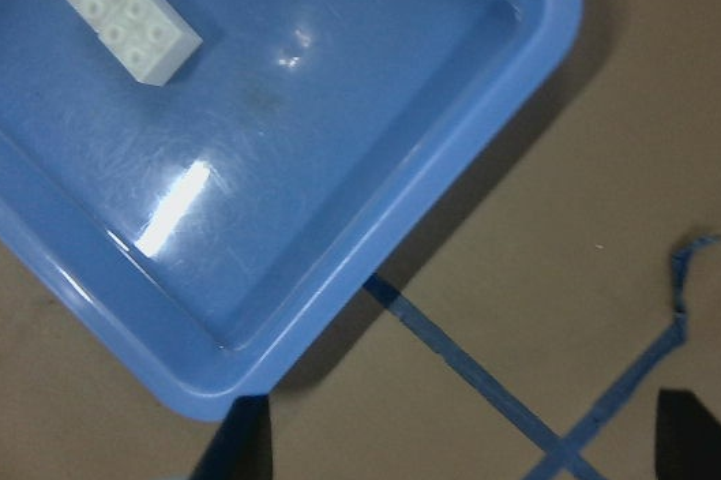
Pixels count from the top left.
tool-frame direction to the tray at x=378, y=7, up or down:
up
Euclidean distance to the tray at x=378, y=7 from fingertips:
194 mm
